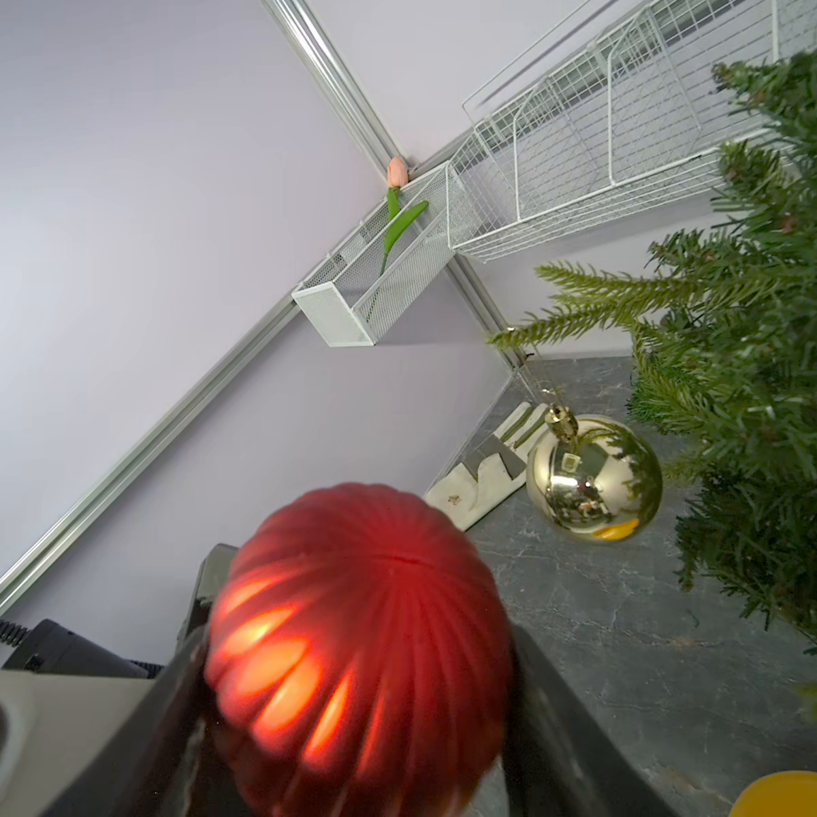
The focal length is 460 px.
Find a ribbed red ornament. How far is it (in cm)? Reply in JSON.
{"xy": [359, 636], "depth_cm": 6.9}
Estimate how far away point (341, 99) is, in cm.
75.0
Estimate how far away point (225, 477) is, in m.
0.677
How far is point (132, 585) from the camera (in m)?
0.623
